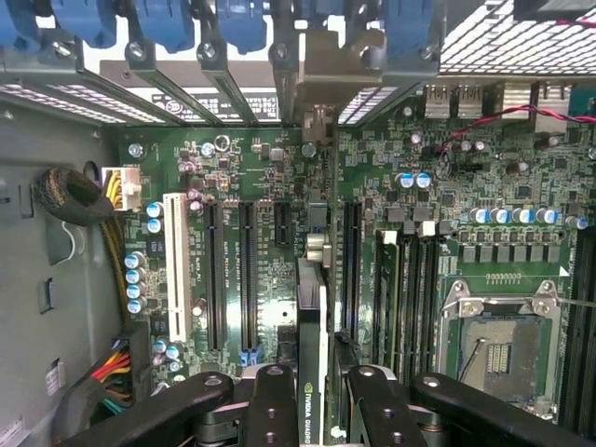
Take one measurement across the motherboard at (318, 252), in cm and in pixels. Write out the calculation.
Real size ≈ 27.4 cm
Opposite edges: (126, 237), (573, 272)
Size in pixels = sqrt((573 - 126)^2 + (272 - 237)^2) = 448 px
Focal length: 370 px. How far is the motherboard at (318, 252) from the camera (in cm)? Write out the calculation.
Distance from the camera = focal length * real size / size in pixels = 370 * 27.4 / 448 = 22.6 cm
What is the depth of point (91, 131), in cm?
19.5
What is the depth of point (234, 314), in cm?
22.4
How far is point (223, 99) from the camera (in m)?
0.15
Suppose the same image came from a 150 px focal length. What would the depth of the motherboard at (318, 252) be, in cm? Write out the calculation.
Distance from the camera = focal length * real size / size in pixels = 150 * 27.4 / 448 = 9.2 cm
